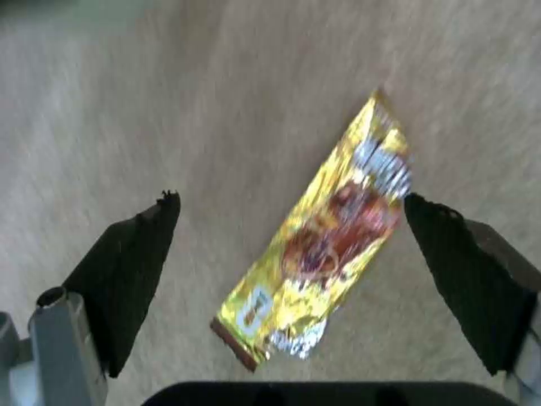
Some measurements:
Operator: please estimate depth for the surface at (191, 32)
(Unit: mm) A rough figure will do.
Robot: 289 millimeters.
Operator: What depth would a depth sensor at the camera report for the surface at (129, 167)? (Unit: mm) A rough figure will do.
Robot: 286 millimeters.
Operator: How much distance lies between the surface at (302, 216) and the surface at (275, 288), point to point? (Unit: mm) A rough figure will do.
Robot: 51 millimeters.
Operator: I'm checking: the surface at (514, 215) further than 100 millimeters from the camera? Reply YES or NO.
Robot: YES.
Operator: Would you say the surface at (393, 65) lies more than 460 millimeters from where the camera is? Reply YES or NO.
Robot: NO.
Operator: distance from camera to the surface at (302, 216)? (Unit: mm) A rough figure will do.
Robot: 231 millimeters.
